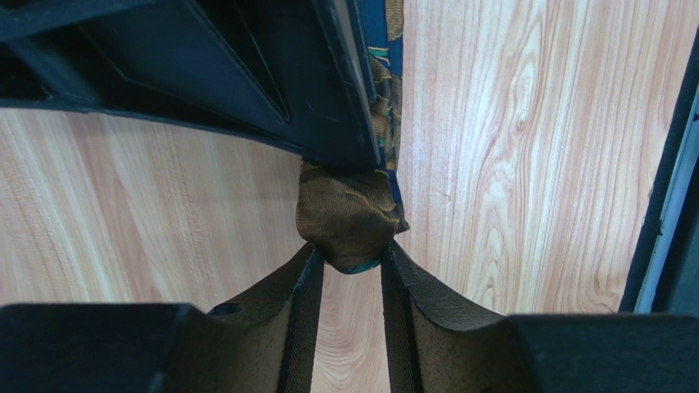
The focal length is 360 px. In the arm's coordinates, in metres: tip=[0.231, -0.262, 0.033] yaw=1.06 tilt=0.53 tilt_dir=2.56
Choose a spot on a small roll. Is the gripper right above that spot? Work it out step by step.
Small roll: pixel (344, 214)
Where the gripper would land: (352, 245)
Gap right in the picture: about -0.004 m
Gap up in the picture: about 0.022 m
Picture right, in the arm's axes = (cos(yaw), sin(yaw)) = (cos(1.06), sin(1.06)) = (0.489, 0.872)
Picture up, in the arm's axes = (-sin(yaw), cos(yaw)) = (-0.872, 0.489)
Move = gap right * picture right + gap up * picture up = -0.004 * (0.489, 0.872) + 0.022 * (-0.872, 0.489) = (-0.021, 0.007) m
Goal = tip + move = (0.231, -0.262) + (-0.021, 0.007) = (0.210, -0.255) m
Length of the move = sqrt((-0.021)^2 + 0.007^2) = 0.022 m
Lined up (within 0.02 m)? 0.022 >= 0.02, so no
